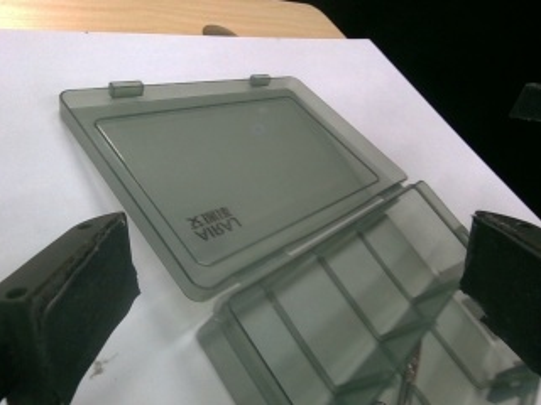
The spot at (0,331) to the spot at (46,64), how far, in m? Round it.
0.20
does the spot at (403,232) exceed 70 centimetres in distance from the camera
nope
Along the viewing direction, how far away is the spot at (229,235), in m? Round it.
0.20
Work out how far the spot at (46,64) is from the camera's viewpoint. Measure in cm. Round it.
21
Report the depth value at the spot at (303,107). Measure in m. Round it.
0.32
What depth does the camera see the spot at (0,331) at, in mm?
53
